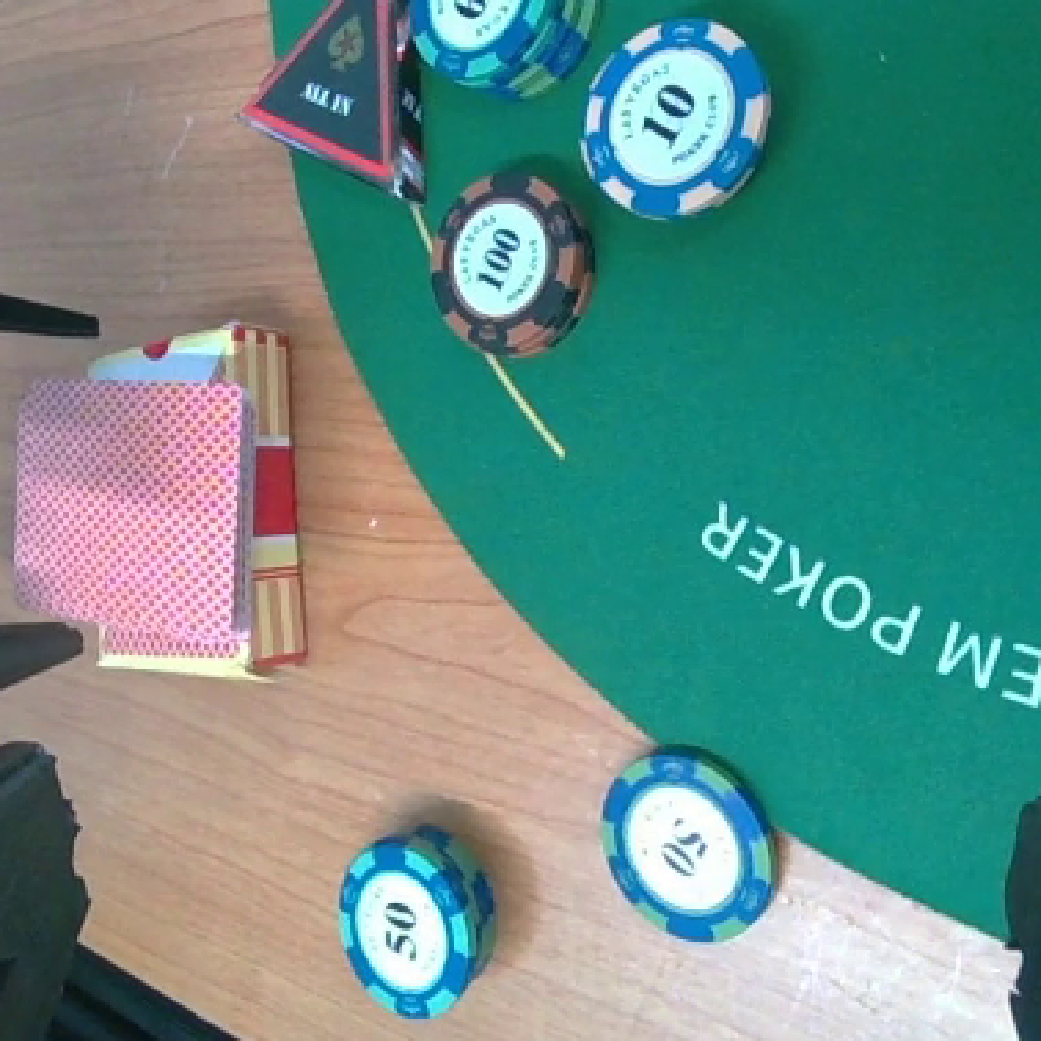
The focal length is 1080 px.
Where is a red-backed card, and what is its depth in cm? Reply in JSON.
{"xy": [130, 466], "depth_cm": 28.4}
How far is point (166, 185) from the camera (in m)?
0.331
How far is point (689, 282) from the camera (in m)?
0.230
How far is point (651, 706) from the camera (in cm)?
23.3
